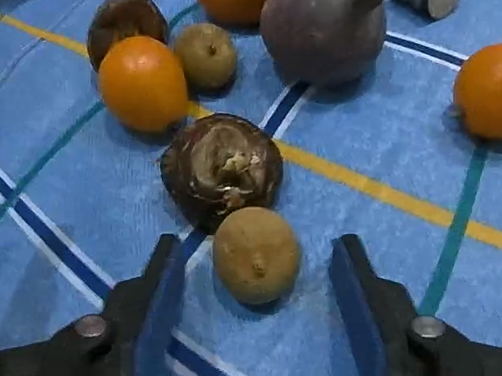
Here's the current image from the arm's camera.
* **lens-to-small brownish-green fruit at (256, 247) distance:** 10.9 cm
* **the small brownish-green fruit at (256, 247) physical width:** 2.4 cm
